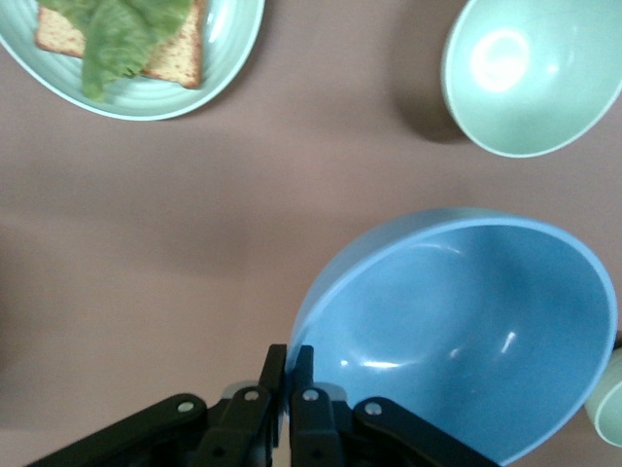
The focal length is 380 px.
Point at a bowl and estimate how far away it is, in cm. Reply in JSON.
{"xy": [467, 315], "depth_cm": 18.8}
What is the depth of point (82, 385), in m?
0.43
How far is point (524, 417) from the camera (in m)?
0.17
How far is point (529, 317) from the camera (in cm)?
17.3
